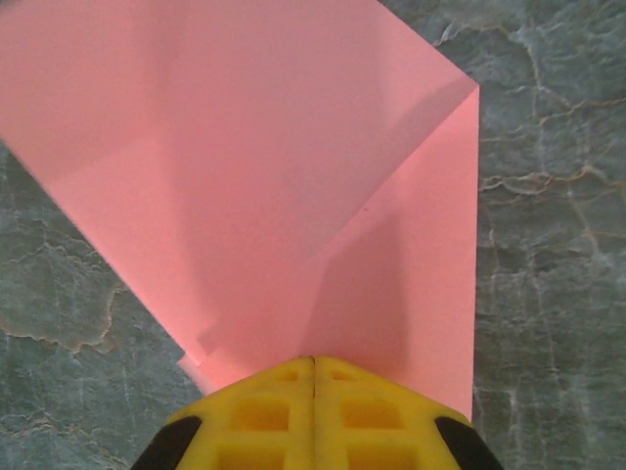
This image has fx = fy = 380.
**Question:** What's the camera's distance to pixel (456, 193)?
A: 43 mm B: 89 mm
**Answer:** B

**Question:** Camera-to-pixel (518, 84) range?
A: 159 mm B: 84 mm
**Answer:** B

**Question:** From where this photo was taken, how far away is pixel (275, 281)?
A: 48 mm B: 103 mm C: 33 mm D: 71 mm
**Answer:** B

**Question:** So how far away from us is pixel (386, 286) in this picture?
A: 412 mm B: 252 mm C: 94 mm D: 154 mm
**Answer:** C

